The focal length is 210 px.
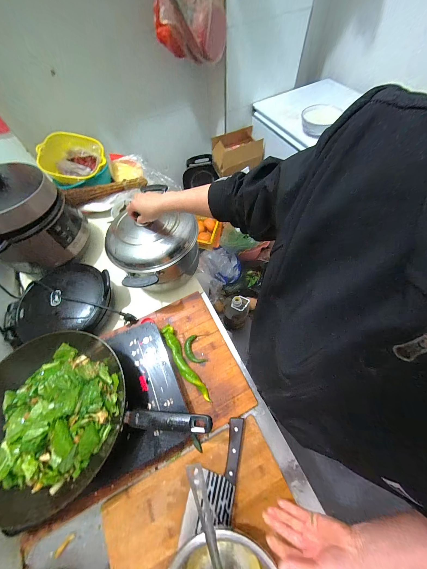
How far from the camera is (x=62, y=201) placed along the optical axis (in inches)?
26.16

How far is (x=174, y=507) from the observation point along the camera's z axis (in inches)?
17.26

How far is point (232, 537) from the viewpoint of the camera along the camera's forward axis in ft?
1.127

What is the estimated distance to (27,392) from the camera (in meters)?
0.448

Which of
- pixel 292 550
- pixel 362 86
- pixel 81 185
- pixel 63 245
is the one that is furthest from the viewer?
pixel 362 86

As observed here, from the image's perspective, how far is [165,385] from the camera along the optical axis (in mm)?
507

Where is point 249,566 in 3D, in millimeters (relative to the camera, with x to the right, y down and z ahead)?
(69, 546, 400)

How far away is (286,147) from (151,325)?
3.851 ft

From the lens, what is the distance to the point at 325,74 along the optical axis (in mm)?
1234

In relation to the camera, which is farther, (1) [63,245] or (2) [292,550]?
(1) [63,245]

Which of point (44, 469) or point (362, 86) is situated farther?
point (362, 86)

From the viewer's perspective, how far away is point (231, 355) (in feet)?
1.921

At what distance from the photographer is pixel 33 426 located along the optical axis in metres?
0.410

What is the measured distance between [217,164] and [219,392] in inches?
48.94

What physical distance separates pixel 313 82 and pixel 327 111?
40.9 centimetres

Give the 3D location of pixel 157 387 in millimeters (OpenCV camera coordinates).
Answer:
(-137, 251, 505)

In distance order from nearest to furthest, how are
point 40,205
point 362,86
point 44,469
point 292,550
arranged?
point 292,550
point 44,469
point 40,205
point 362,86

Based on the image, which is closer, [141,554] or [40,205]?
[141,554]

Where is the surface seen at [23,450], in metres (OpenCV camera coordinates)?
(-0.363, 0.316, 0.393)

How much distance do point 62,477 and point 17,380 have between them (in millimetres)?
245

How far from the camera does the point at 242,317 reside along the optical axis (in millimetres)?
1454

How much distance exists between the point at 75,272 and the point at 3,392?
0.353 meters

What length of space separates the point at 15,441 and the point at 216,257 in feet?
3.813
